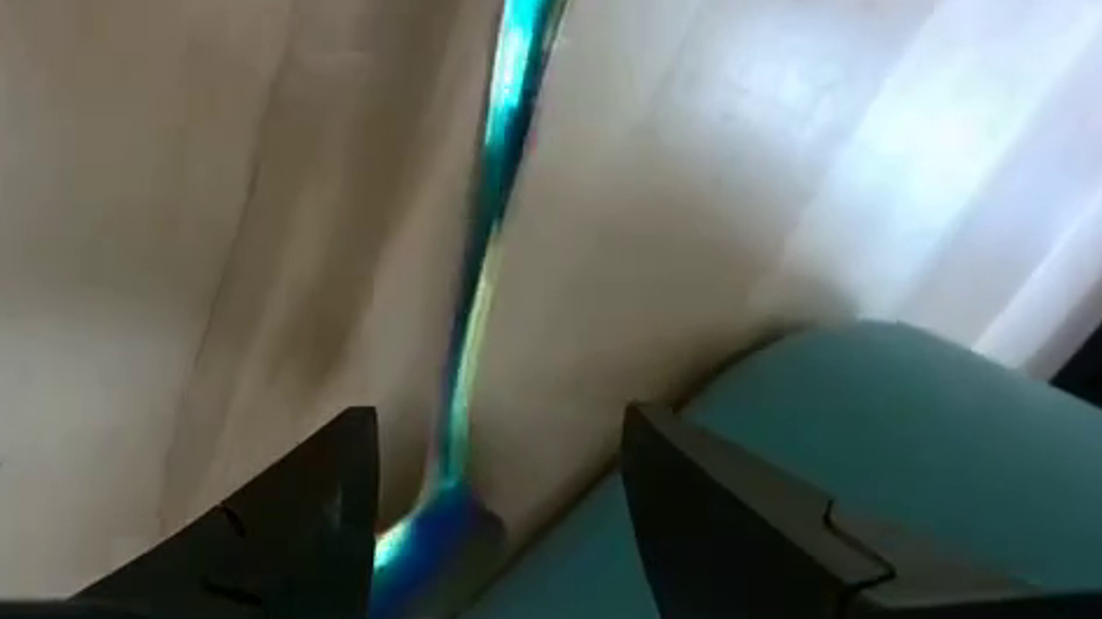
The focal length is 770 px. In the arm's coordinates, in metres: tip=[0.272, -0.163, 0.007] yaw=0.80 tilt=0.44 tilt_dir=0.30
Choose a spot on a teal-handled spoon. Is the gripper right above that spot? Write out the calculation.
Teal-handled spoon: at (496, 209)
Where the gripper would land: (455, 367)
Error right in the picture ~ 0.006 m
Error up in the picture ~ 0.027 m
Picture right, in the arm's axes = (cos(yaw), sin(yaw)) = (cos(0.80), sin(0.80)) = (0.697, 0.717)
Picture up, in the arm's axes = (-sin(yaw), cos(yaw)) = (-0.717, 0.697)
Move = error right * picture right + error up * picture up = 0.006 * (0.697, 0.717) + 0.027 * (-0.717, 0.697) = (-0.015, 0.023) m
Goal = tip + move = (0.272, -0.163) + (-0.015, 0.023) = (0.257, -0.140) m
Distance to move = sqrt((-0.015)**2 + 0.023**2) = 0.027 m
Lined up (within 0.02 m)? 0.027 >= 0.02, so no
